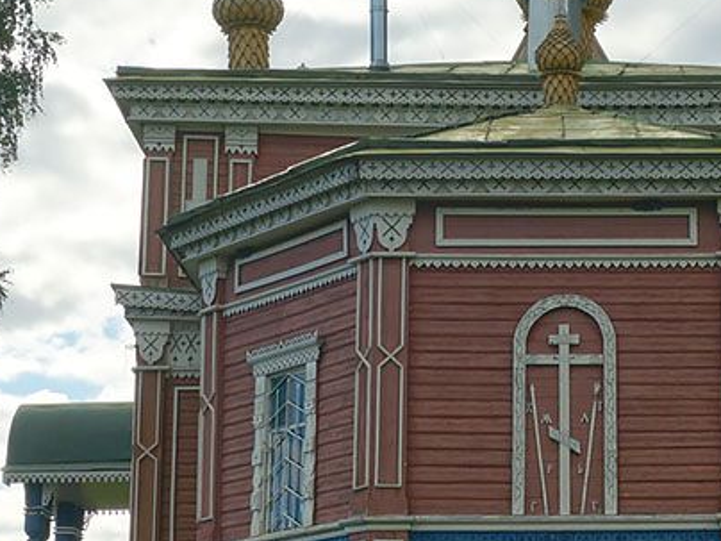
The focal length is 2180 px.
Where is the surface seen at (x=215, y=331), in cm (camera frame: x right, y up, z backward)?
(-121, -51, -1832)

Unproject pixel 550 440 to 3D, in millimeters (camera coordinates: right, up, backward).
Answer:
(1419, -1266, -16229)

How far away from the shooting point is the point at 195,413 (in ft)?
68.8

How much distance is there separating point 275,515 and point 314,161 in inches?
112

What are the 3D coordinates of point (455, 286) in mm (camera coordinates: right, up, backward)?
(726, -122, -16567)

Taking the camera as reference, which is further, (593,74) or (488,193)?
(593,74)

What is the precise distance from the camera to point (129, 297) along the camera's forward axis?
69.7ft

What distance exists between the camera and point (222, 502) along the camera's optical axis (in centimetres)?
1801

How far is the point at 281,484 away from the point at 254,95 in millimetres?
5620

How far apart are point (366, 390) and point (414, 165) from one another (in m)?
1.74

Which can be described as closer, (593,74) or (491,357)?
(491,357)

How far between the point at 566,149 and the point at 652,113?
5.36 meters

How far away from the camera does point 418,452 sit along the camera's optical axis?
53.3 feet

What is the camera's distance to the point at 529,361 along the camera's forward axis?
1641cm

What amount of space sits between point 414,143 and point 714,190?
2.29m

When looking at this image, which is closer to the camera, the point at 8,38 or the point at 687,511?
the point at 687,511

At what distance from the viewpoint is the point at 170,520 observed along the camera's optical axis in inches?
809

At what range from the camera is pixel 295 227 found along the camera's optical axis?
57.1 feet

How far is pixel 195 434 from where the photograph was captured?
21.0m

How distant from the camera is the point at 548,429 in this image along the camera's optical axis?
1626cm

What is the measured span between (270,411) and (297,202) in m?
1.72
